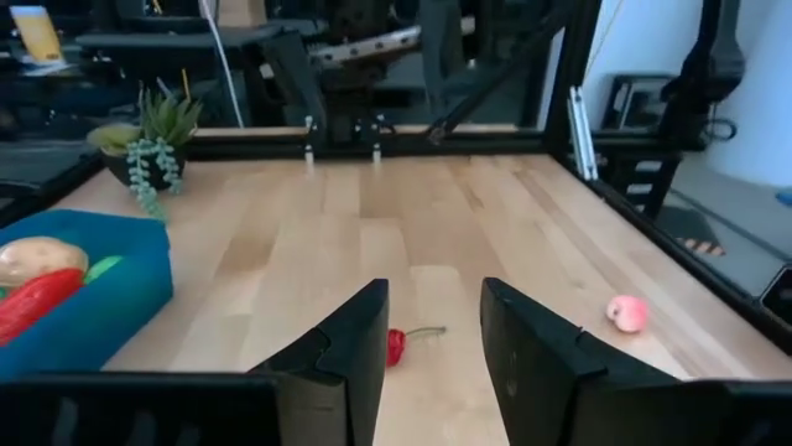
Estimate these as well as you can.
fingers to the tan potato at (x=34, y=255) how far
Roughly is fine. approximately 323 mm
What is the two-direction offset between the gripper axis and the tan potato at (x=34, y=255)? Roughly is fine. 272 mm left; 61 mm down
